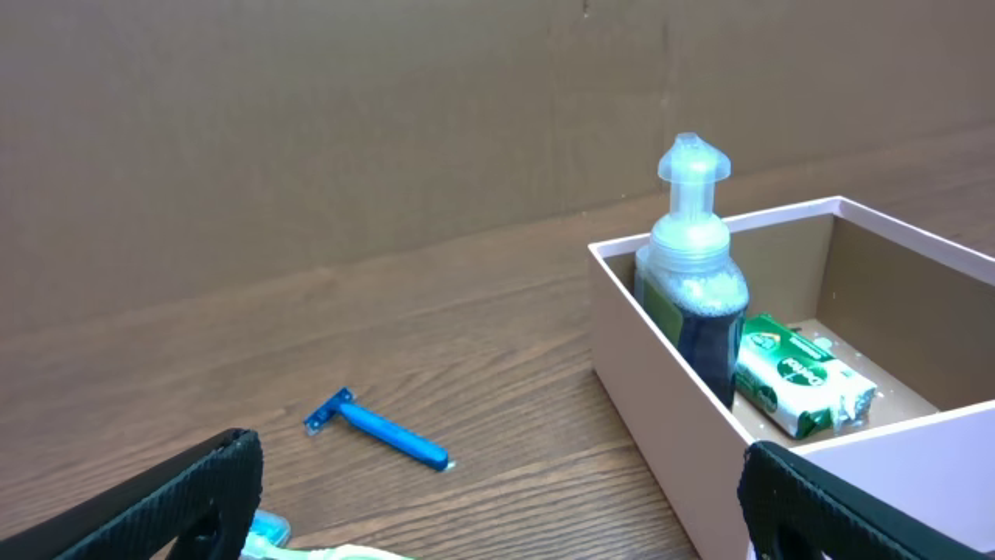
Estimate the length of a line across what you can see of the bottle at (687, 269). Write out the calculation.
Physical size ~ 5.6 cm
Edges: (638, 269), (739, 269)
Apparent size = 739 - 638 = 101 px
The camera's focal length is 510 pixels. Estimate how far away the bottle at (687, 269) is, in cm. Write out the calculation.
Distance = focal length * physical size / apparent size = 510 * 5.6 / 101 = 28.3 cm
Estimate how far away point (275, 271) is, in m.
0.590
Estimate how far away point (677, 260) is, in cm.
27.5
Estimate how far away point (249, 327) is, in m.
0.501
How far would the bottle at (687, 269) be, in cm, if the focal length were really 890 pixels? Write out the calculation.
Distance = focal length * physical size / apparent size = 890 * 5.6 / 101 = 49.3 cm
